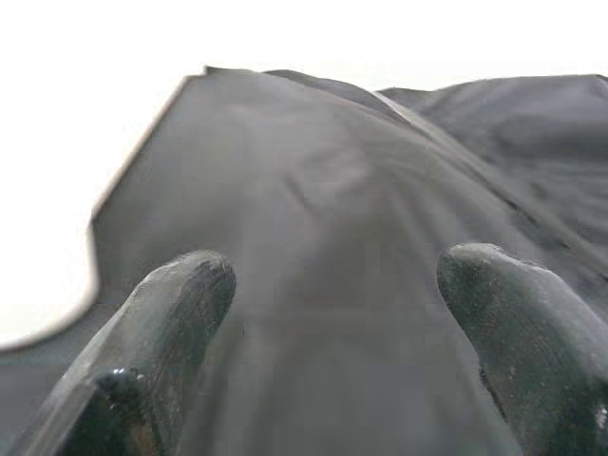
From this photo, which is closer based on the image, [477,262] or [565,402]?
[565,402]

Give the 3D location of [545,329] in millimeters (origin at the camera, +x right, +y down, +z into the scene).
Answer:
(42, 18, 65)

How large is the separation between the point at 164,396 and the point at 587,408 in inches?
2.61

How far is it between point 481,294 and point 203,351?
0.063m

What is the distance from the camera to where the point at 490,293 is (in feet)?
0.258

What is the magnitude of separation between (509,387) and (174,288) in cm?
6.6

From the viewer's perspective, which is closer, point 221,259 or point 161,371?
point 161,371

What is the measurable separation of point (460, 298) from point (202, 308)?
60mm

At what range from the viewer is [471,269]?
0.280ft

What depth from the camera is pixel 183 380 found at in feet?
0.239

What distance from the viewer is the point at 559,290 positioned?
73mm

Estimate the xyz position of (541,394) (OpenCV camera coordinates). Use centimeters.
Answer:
(4.0, 2.9, 6.3)

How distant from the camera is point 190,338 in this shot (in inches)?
3.00

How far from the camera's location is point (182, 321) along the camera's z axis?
2.85 inches

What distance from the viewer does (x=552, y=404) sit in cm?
6.1

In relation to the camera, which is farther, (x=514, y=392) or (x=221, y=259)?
(x=221, y=259)

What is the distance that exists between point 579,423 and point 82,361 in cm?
7.6

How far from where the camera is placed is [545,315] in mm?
65

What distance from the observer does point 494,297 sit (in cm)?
7.7

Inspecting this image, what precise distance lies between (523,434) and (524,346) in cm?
1.6

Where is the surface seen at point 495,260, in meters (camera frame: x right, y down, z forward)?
(0.042, 0.008, 0.083)
